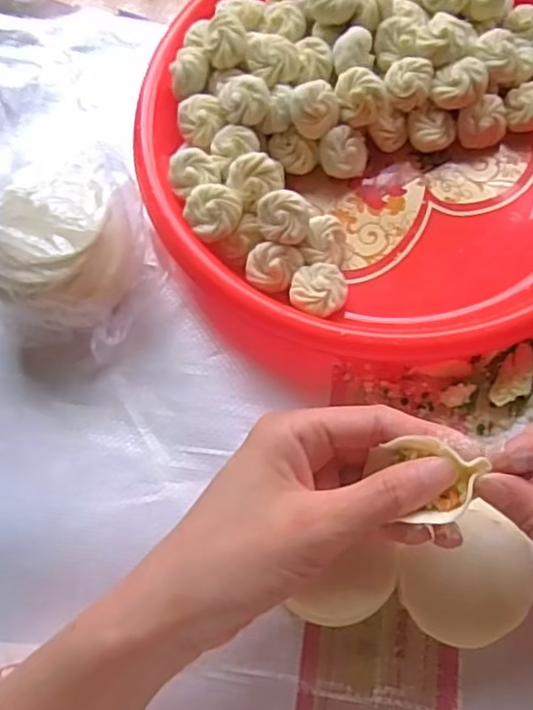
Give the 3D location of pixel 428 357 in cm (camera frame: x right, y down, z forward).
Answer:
(8.2, 0.1, 31.2)

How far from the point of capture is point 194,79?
1.253 feet

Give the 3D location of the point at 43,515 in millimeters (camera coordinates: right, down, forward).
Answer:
(-114, 83, 331)

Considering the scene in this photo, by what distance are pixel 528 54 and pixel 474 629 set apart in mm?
337

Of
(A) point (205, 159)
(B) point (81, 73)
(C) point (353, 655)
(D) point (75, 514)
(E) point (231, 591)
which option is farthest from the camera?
(B) point (81, 73)

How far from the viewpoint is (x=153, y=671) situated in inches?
9.28

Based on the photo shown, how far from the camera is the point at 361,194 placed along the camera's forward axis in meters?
0.38

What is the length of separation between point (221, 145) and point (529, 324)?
0.653ft

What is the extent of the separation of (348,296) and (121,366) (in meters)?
0.14

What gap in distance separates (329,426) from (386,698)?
0.14 m

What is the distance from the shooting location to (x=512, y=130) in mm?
382

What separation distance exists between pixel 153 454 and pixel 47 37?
1.005ft

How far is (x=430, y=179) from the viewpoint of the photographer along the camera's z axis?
0.38 meters

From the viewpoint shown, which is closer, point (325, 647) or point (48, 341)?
point (325, 647)

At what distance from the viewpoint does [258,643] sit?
0.30 m

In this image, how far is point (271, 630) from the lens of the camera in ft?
0.98

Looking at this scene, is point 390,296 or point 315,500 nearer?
point 315,500

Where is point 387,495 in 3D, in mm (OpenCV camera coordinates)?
(46, 53, 235)

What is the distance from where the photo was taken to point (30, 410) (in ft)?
1.18

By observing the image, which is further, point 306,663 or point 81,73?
point 81,73

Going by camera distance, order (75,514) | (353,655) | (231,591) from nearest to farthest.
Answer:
(231,591) → (353,655) → (75,514)

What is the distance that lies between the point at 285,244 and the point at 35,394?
0.16 metres

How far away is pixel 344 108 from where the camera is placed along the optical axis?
1.209 feet
